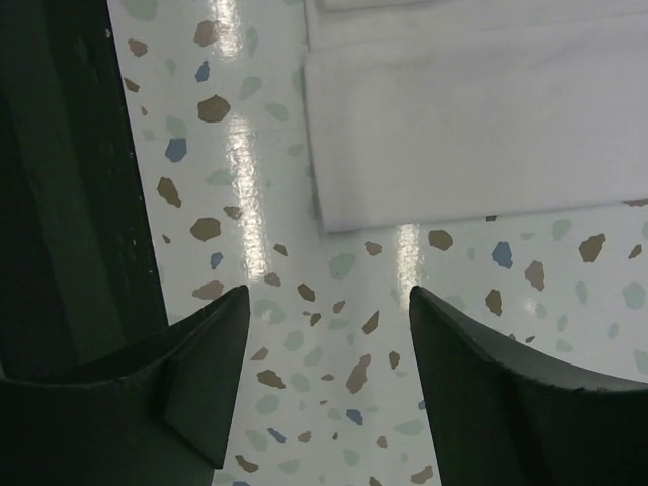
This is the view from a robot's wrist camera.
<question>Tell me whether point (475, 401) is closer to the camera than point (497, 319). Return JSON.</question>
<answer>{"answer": true}</answer>
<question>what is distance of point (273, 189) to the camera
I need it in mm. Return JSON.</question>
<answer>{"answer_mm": 240}</answer>
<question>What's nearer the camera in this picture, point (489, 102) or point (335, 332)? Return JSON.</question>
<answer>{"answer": "point (489, 102)"}</answer>
